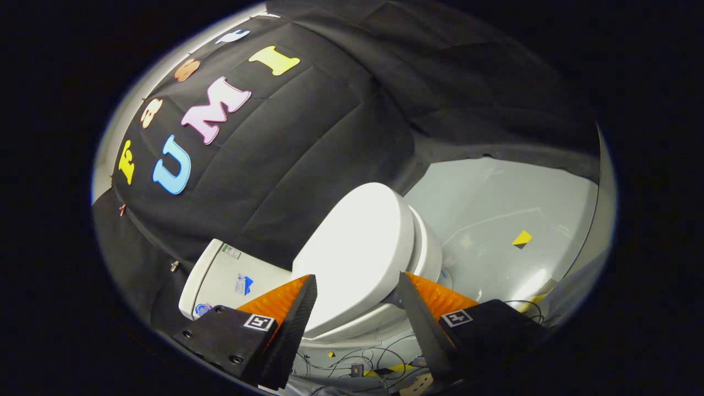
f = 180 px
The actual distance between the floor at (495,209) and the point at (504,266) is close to 202 mm.
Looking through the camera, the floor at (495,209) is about 415 mm away.
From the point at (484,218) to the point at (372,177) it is 535 mm.
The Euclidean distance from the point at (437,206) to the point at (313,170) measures 529 mm.
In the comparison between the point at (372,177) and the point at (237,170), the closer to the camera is the point at (237,170).
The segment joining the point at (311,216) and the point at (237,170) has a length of 421 mm.
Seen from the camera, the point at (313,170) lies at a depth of 743 mm.
